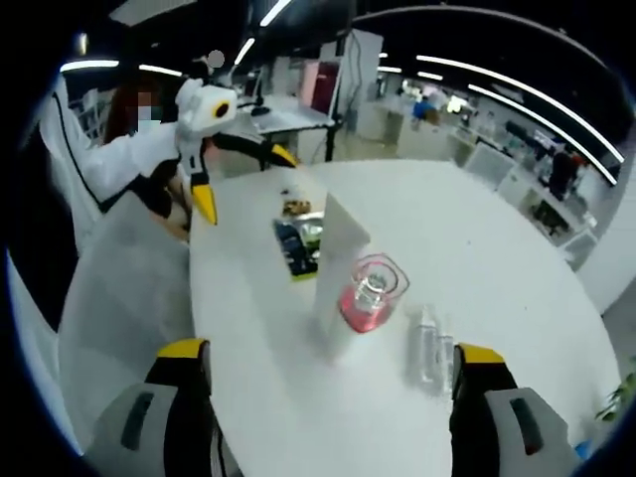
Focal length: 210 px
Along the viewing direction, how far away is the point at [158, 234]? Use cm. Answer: Its depth is about 28.0 cm.
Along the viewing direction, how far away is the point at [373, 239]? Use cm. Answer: Its depth is about 42.0 cm.
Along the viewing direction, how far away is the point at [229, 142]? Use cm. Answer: Its depth is about 24.9 cm.
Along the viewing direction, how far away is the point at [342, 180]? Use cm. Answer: Its depth is about 59.4 cm.
